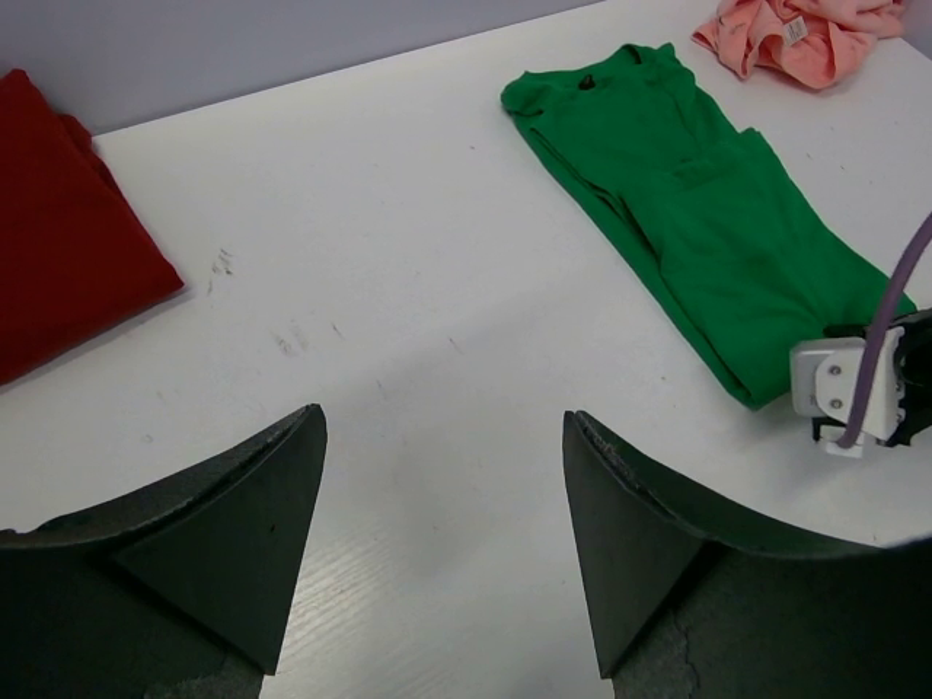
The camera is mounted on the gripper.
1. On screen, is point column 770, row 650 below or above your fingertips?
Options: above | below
below
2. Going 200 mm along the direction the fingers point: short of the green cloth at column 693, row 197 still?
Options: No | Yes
Yes
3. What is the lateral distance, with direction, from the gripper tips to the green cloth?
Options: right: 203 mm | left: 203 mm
right: 203 mm
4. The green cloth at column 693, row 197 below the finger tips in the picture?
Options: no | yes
no
